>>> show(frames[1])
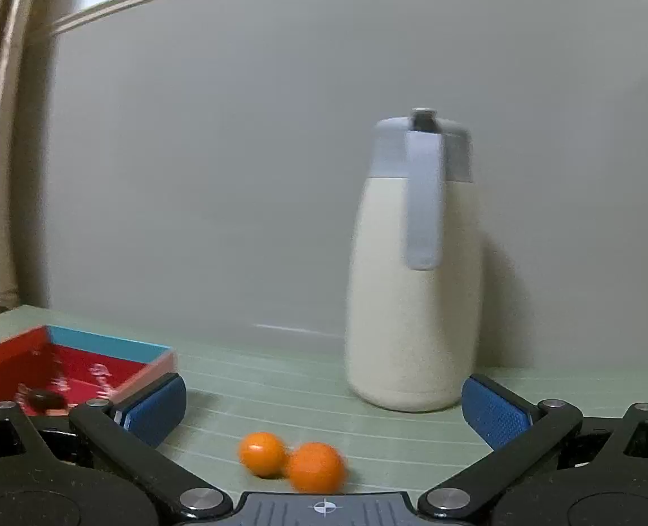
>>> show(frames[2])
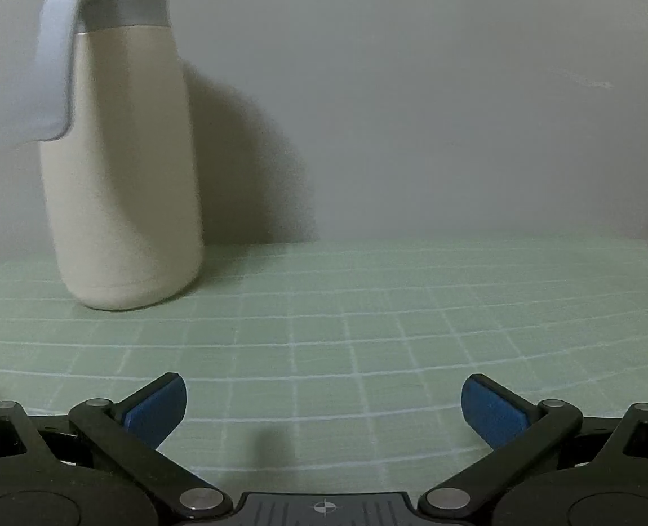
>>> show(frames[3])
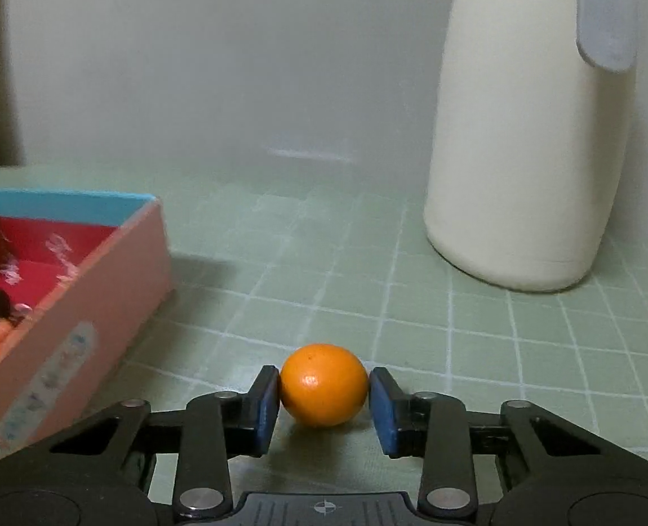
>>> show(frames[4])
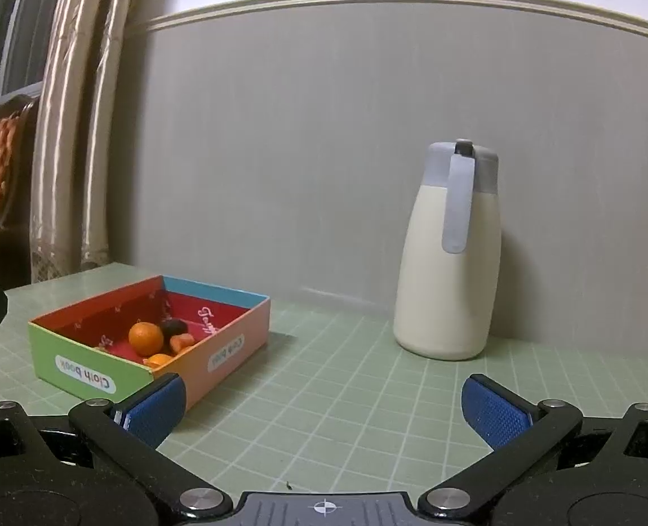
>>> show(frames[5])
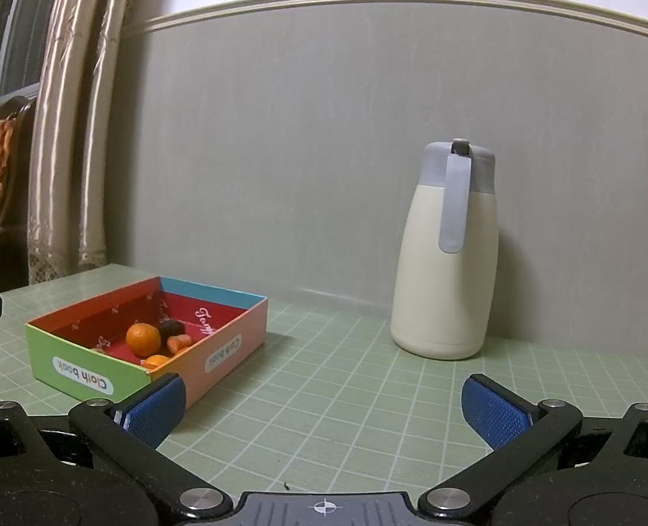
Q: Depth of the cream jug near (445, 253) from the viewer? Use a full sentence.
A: The cream jug near (445, 253) sits 18.9 inches from the camera.
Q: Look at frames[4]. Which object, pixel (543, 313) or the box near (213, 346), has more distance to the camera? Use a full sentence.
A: When pixel (543, 313) and the box near (213, 346) are compared by camera distance, the farther is pixel (543, 313).
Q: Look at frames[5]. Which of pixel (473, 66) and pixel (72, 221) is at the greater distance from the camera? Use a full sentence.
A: Between pixel (72, 221) and pixel (473, 66), the one that lies farther from the camera is pixel (72, 221).
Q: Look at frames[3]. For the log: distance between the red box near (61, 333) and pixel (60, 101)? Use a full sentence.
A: The distance from the red box near (61, 333) to pixel (60, 101) is 18.4 inches.
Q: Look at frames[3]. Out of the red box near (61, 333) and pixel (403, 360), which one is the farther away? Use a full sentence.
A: Of the red box near (61, 333) and pixel (403, 360), the more distant from the viewpoint is pixel (403, 360).
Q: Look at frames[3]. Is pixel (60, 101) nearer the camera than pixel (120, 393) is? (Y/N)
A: N.
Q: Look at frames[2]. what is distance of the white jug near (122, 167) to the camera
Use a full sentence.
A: Seen from the camera, the white jug near (122, 167) lies at a depth of 10.2 inches.
